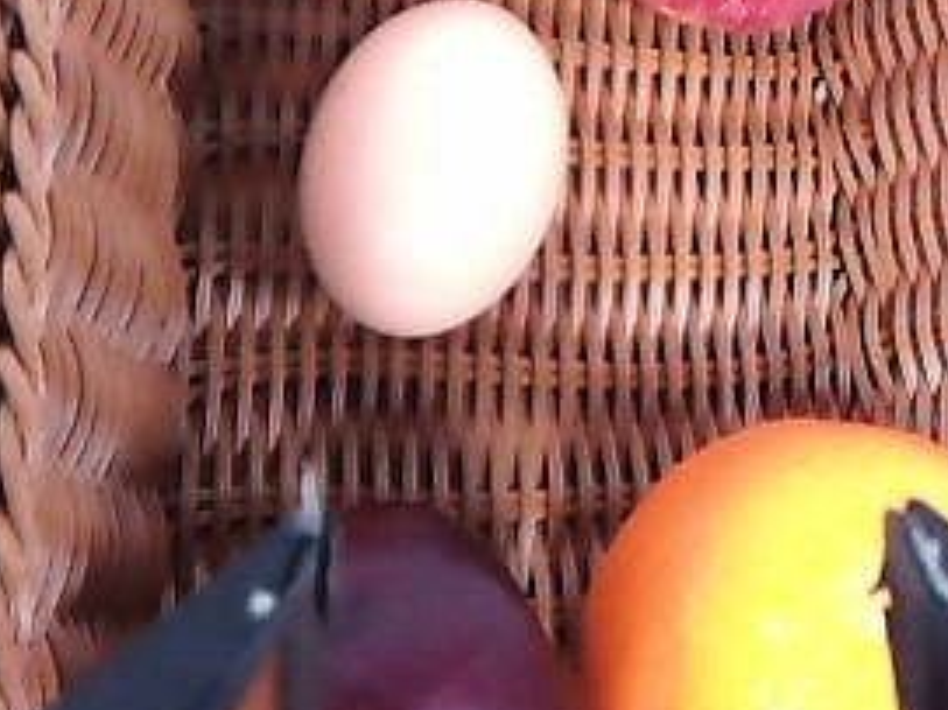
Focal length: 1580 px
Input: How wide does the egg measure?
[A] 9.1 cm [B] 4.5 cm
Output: B
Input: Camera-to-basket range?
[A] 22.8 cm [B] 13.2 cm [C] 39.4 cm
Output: A
